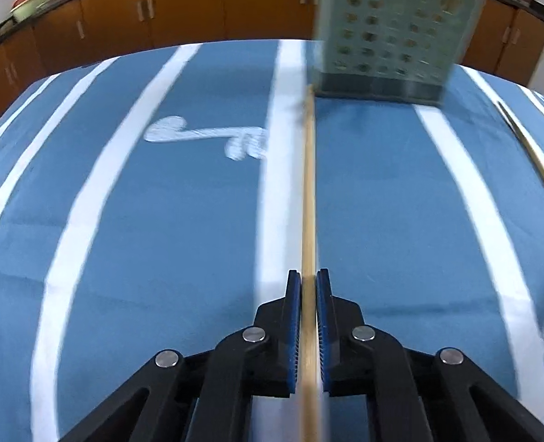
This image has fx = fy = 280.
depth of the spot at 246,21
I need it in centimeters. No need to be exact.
106

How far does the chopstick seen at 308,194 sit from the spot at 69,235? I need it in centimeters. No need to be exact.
15

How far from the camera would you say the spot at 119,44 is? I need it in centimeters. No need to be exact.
107

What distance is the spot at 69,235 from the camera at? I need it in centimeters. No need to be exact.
15

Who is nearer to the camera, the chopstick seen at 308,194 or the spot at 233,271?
spot at 233,271

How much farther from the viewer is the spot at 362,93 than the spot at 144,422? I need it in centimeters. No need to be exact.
18

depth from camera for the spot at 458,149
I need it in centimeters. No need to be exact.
19

